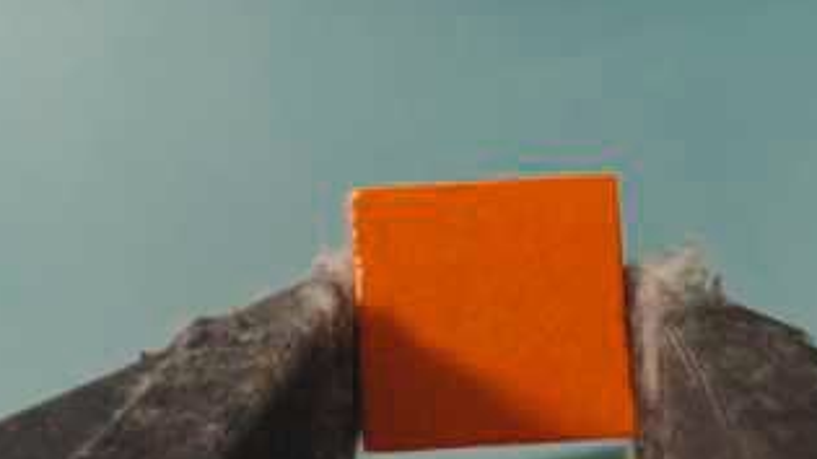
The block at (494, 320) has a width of 24 millimeters.
